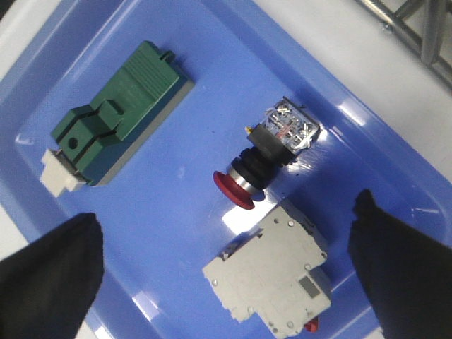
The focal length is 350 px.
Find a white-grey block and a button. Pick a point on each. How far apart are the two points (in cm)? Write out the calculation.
White-grey block: pixel (272, 277), depth ≈ 22.8 cm
Button: pixel (263, 157), depth ≈ 23.7 cm
Gap in the image plane ≈ 7.9 cm
Depth gap = 23.7 - 22.8 = 0.9 cm
Total distance = √(gap in the image plane² + depth gap²) = √(7.9² + 0.9²) = 8.0 cm
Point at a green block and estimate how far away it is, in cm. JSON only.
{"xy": [120, 113], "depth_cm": 26.4}
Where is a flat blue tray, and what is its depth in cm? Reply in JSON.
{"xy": [177, 212], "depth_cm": 28.8}
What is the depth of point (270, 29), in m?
0.239
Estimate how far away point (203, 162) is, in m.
0.280
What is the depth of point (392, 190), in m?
0.240
